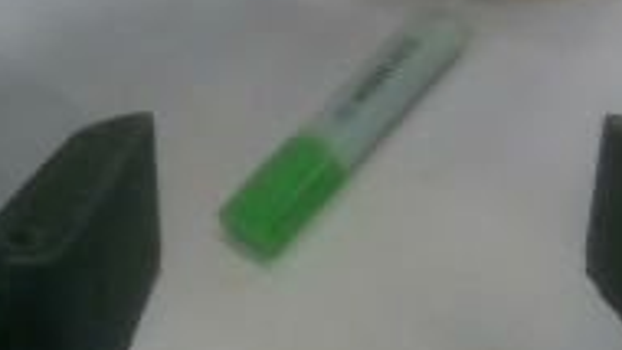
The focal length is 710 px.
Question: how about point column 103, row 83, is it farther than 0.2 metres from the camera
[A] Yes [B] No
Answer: [A]

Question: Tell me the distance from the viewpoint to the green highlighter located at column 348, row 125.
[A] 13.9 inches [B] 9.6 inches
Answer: [B]

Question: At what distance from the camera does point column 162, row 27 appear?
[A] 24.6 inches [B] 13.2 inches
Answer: [B]

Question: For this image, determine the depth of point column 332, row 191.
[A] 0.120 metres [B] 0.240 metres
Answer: [B]

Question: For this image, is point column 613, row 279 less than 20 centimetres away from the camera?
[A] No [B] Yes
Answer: [B]

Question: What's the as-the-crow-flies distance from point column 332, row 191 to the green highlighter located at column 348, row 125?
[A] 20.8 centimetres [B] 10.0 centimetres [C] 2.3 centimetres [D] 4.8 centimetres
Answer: [C]

